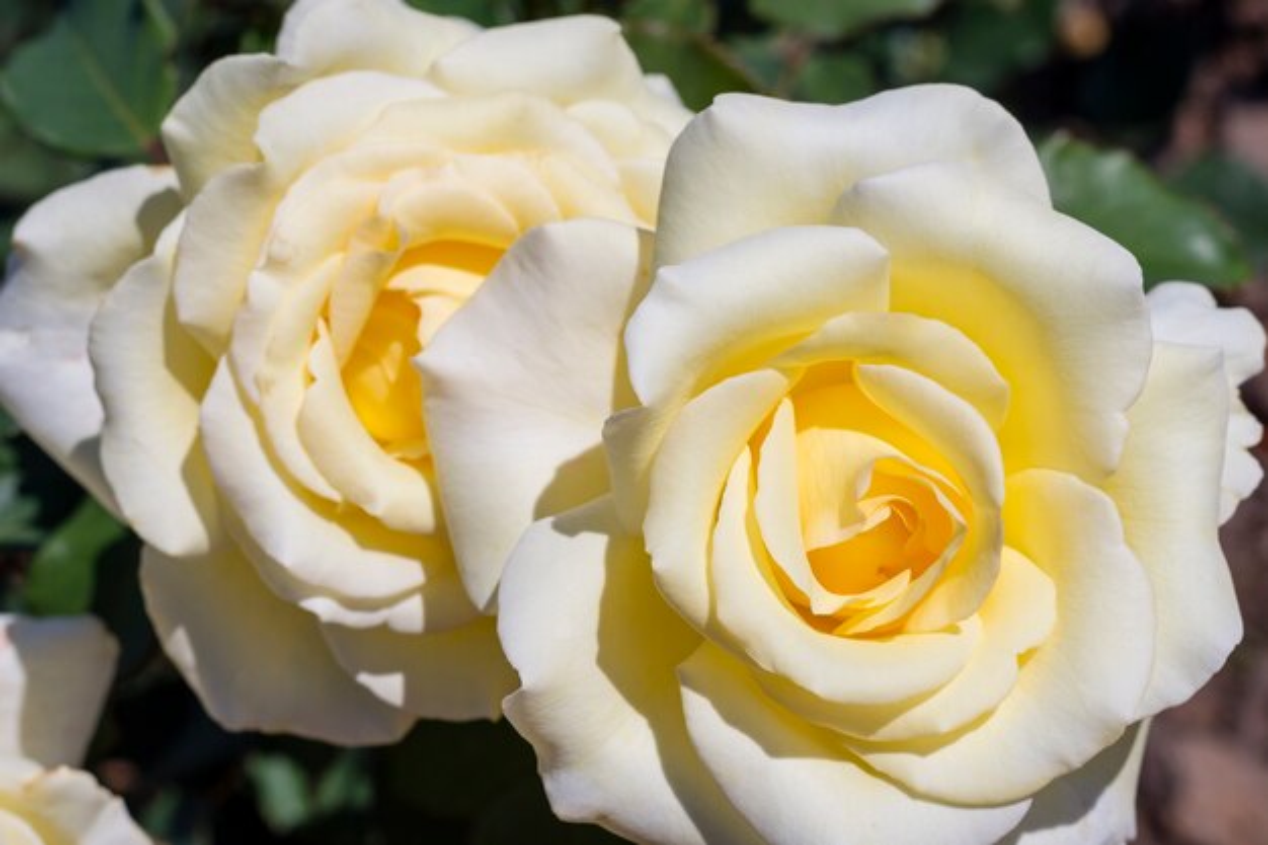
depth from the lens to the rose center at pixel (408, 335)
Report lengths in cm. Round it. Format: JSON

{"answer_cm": 34}

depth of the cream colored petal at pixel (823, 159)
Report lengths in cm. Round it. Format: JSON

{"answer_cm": 31}

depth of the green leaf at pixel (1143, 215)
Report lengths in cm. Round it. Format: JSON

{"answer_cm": 41}

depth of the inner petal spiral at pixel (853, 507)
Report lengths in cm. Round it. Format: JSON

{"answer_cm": 31}

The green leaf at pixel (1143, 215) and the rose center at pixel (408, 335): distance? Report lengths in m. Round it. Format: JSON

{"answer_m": 0.14}

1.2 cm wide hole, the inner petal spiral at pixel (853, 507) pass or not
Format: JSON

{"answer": false}

